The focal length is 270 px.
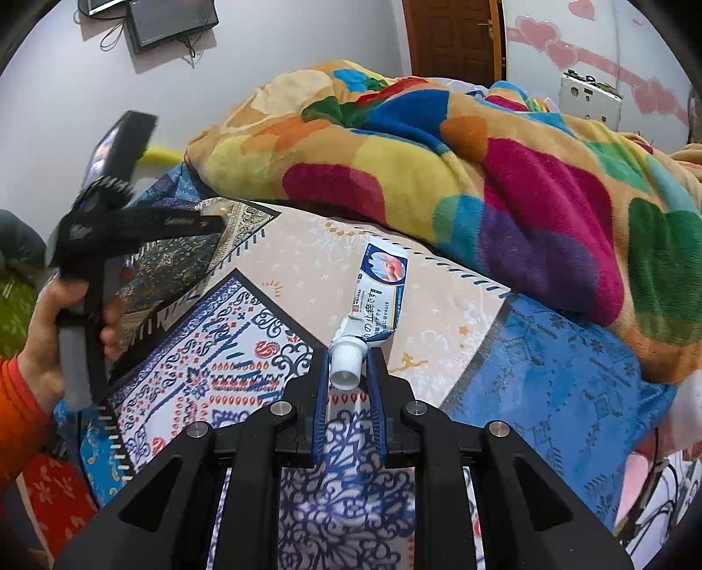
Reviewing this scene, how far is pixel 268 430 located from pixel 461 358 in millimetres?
118

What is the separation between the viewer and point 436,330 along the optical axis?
157 mm

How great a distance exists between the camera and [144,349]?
0.615 ft

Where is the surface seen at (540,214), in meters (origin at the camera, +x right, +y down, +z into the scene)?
(0.165, -0.064, 0.176)

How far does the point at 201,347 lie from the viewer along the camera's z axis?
0.18 m

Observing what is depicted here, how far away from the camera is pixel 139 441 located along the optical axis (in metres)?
0.13

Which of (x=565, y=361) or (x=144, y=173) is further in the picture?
(x=144, y=173)

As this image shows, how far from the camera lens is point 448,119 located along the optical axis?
0.24 meters

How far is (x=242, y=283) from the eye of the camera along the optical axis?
21.4 centimetres

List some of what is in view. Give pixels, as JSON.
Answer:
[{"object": "orange sleeve", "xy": [16, 417]}]

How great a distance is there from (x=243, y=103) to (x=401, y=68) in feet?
7.78

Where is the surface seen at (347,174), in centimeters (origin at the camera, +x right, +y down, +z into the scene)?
(0.5, -12.3, 26.9)

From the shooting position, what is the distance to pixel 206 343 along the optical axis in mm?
181

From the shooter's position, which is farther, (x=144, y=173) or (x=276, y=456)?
(x=144, y=173)

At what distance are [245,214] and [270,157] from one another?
3.65 inches

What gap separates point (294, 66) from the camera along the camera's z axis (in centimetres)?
117.1

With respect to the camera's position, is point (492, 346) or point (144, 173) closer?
point (492, 346)

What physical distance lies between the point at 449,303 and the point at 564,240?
0.12m
